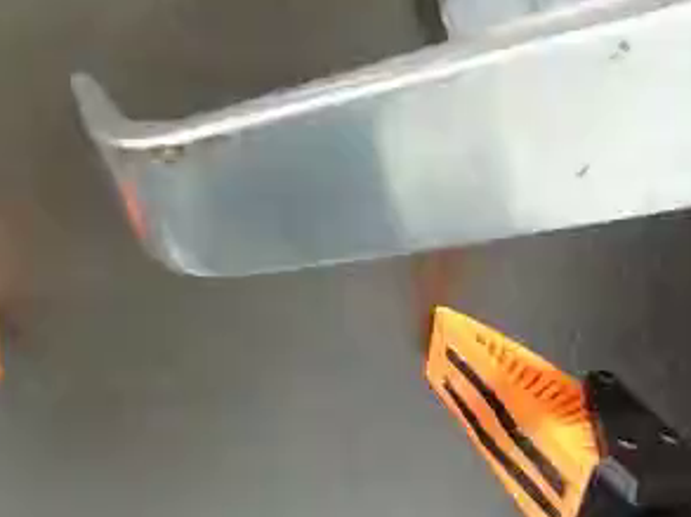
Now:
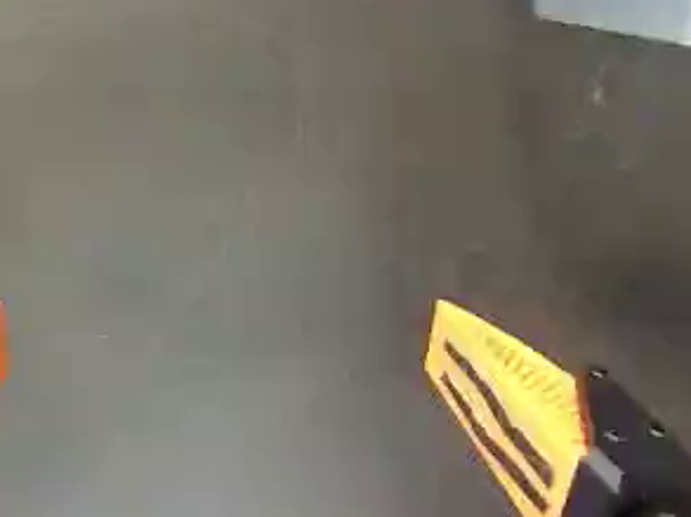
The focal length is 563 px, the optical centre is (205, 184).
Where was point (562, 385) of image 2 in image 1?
moved
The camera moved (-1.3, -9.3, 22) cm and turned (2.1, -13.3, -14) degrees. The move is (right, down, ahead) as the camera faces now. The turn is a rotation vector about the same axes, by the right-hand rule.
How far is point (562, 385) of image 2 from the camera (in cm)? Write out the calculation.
Same point in image 1: it moved, so can't triangulate
Depth: about 13.4 cm
